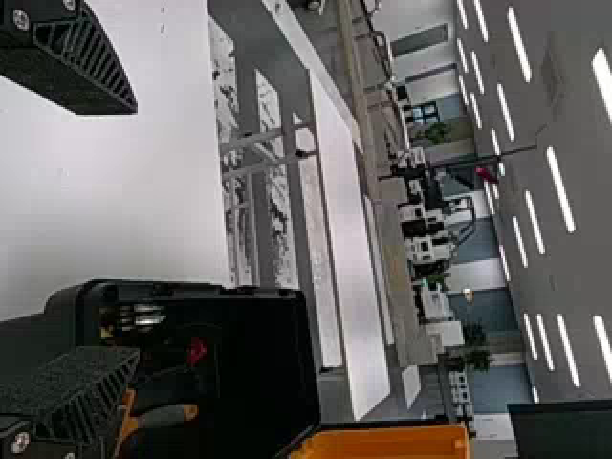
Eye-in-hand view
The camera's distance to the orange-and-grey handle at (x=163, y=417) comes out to 0.45 meters.
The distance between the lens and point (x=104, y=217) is 0.45 meters.
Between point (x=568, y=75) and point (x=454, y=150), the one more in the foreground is point (x=568, y=75).
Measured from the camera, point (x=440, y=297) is 8.65 meters away.
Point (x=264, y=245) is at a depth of 2.59 meters.
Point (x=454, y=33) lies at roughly 7.70 meters from the camera.
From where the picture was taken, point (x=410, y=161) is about 7.31 meters away.
